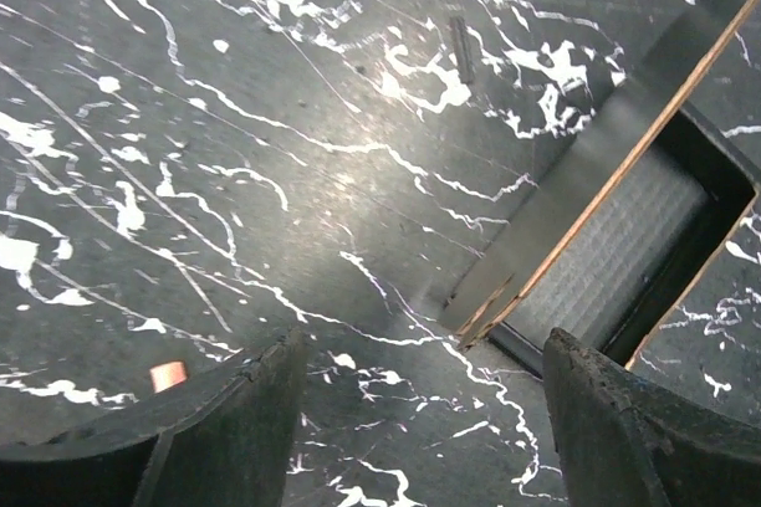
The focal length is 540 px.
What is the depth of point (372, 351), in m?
0.24
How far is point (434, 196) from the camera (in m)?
0.24
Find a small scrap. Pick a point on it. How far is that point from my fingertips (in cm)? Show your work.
Where the fingertips would meet: at (423, 337), depth ≈ 14.9 cm
Small scrap: at (458, 26), depth ≈ 24.4 cm
Ahead = object depth − fingertip depth = 24.4 − 14.9 = 9.5 cm
Right of the fingertips ≈ 1.4 cm
Down from the fingertips ≈ -13.0 cm
Straight-line distance = √(ahead² + right² + down²) = √(9.5² + 1.4² + (-13.0)²) = 16.2 cm
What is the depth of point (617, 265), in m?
0.26
